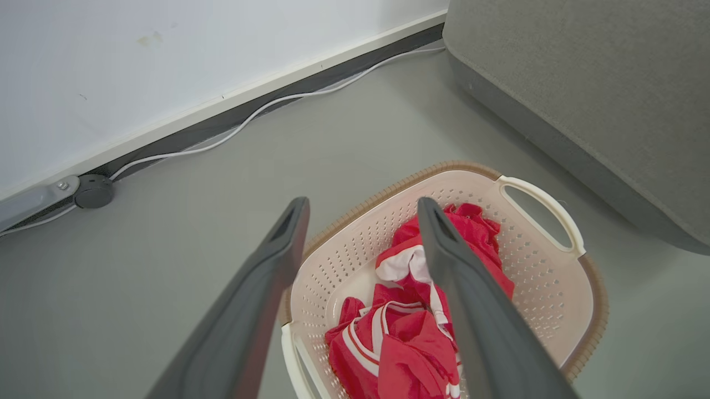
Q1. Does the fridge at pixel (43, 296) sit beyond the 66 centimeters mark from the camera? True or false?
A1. not found

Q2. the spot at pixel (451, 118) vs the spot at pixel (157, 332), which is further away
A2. spot at pixel (451, 118)

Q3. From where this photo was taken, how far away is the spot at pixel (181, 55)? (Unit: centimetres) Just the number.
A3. 36.8

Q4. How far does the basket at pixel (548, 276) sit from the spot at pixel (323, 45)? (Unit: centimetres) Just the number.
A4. 48.3

